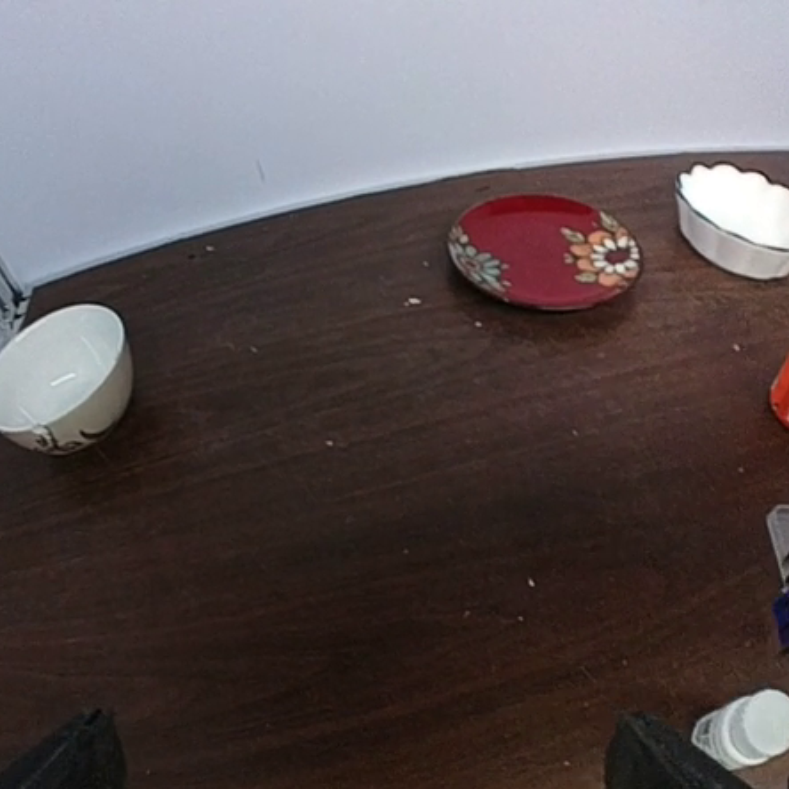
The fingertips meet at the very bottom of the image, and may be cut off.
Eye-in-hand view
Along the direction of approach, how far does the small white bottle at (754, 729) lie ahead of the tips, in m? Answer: approx. 0.066 m
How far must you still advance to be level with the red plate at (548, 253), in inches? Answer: approx. 16.4 in
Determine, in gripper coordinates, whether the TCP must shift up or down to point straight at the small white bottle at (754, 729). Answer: down
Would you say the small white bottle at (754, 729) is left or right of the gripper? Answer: right
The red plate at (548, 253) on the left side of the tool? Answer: no
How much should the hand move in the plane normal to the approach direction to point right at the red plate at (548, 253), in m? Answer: 0.147 m to the right; 0.042 m up
